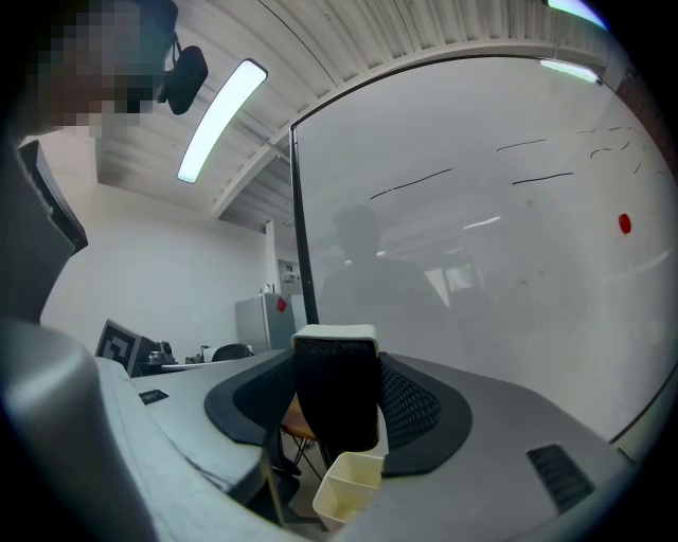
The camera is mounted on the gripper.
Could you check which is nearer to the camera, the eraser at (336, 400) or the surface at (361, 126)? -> the eraser at (336, 400)
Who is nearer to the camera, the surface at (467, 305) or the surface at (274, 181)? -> the surface at (467, 305)
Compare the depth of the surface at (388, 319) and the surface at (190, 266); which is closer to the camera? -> the surface at (388, 319)
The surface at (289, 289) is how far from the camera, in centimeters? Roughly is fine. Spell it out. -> two hundred ninety-two centimetres
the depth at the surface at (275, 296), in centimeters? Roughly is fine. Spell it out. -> two hundred six centimetres
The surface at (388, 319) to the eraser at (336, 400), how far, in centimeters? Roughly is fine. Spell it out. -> fourteen centimetres
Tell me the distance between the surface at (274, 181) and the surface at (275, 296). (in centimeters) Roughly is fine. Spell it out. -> one hundred seventy-four centimetres
